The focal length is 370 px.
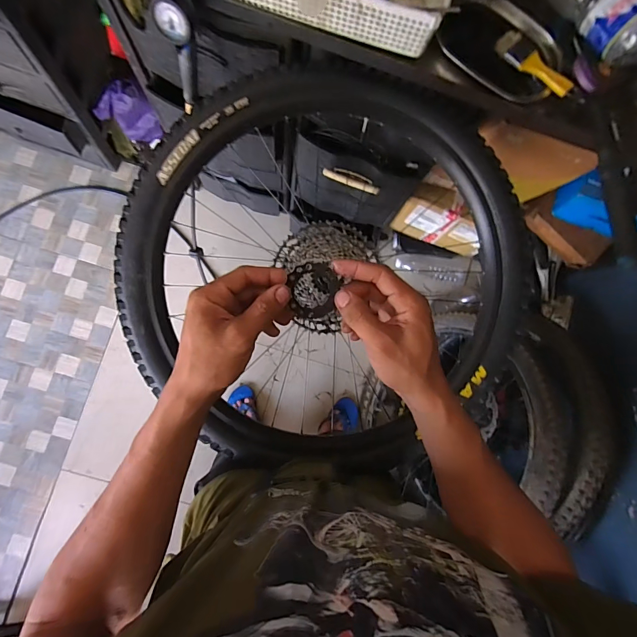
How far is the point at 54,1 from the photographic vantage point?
2.824 ft

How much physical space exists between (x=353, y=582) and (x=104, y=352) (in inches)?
50.83

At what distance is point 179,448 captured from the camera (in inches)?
13.44

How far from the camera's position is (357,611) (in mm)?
240

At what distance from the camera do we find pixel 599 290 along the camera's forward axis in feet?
3.454

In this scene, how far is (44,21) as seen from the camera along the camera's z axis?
34.11 inches

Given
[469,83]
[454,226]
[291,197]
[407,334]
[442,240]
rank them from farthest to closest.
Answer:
[442,240], [291,197], [454,226], [469,83], [407,334]

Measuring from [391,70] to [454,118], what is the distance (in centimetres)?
13.9

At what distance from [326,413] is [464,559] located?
1.070 meters

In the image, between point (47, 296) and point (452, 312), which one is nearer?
point (452, 312)

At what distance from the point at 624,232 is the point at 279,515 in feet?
2.031

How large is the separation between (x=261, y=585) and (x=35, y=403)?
4.527 ft

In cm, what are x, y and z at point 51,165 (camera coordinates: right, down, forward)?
(-94.6, -54.4, 132.9)

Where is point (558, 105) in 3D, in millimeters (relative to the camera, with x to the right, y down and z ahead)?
(400, -355, 625)

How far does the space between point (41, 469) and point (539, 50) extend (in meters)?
1.715

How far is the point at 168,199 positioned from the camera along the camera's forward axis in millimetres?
649

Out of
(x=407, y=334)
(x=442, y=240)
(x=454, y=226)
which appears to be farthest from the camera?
(x=442, y=240)

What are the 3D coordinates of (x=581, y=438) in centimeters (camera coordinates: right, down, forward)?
(57.8, 26.3, 82.3)

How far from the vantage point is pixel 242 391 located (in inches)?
52.80

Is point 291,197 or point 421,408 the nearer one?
point 421,408

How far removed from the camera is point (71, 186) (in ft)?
4.411

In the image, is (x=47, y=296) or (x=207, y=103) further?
(x=47, y=296)

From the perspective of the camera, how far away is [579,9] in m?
0.569
